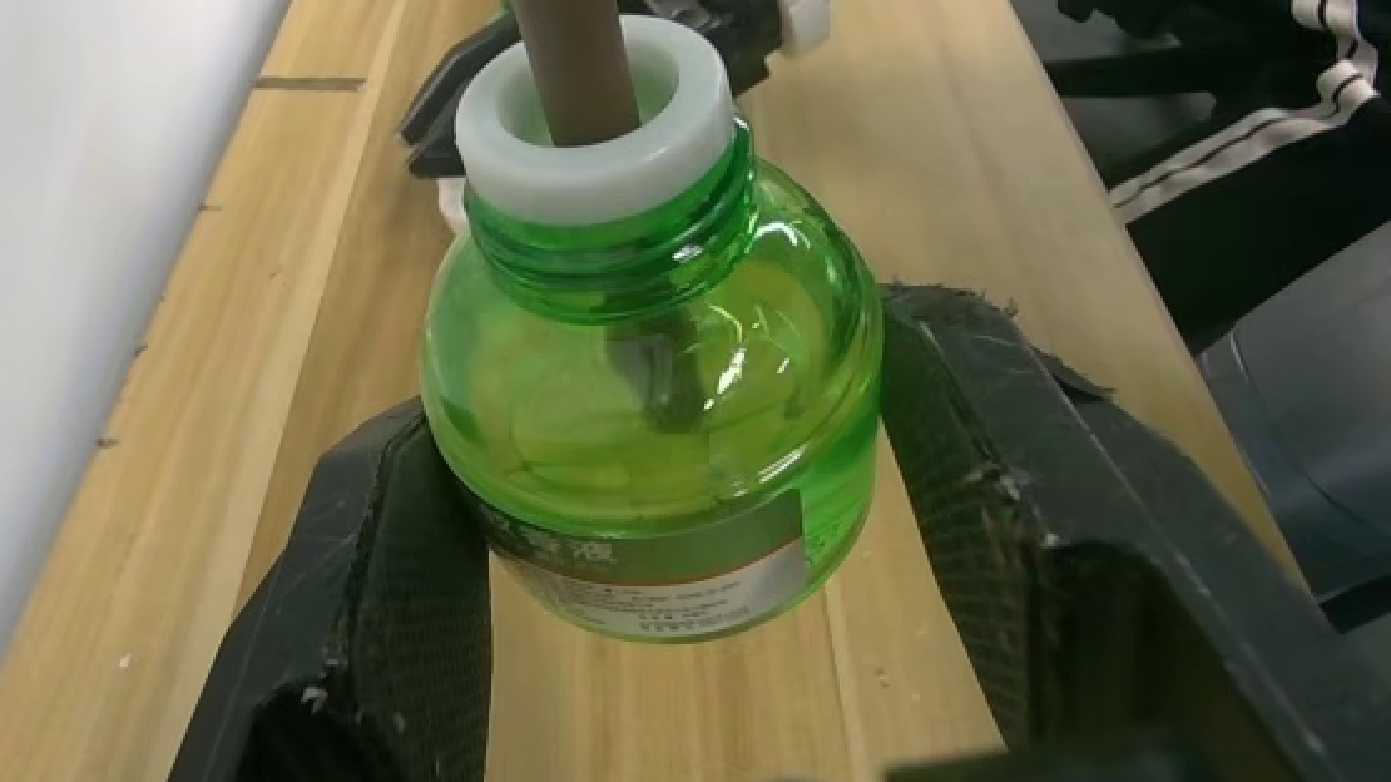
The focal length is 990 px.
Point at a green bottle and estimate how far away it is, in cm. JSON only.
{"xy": [652, 344], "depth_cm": 7.8}
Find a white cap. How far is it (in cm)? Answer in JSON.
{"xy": [535, 181], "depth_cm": 7.0}
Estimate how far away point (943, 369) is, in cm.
7.8
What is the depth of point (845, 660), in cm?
22.4
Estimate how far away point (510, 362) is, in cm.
8.1
